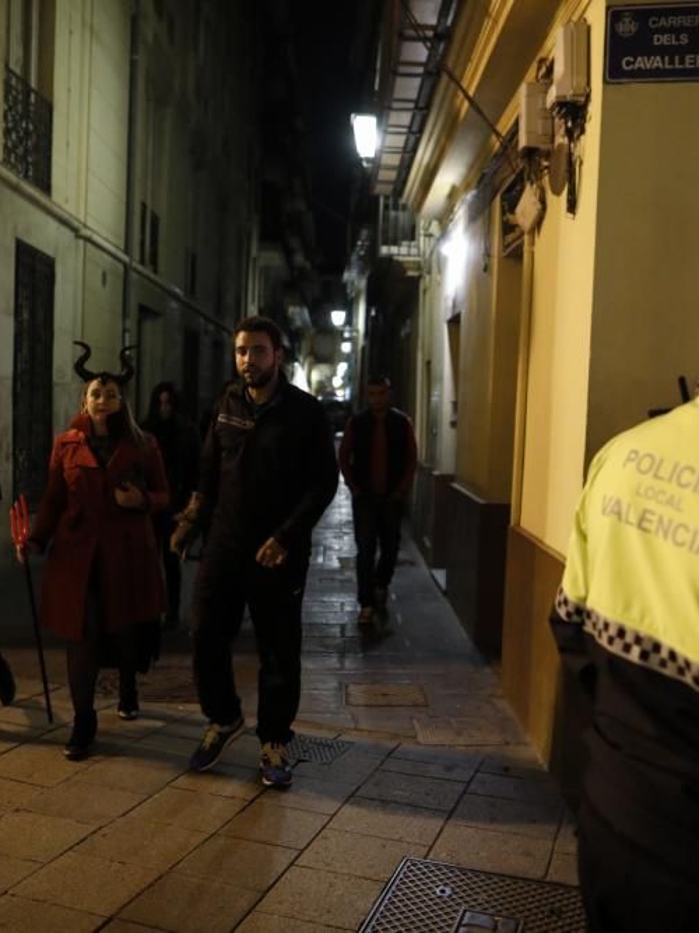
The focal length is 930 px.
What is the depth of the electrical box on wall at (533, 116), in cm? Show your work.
Edges: (537, 80), (536, 151)
Real size ≈ 38.6 cm
Size in pixels = √((537 - 536)² + (151 - 80)²) = 71 px
Distance from the camera = focal length × real size / size in pixels = 930 × 38.6 / 71 = 505.6 cm
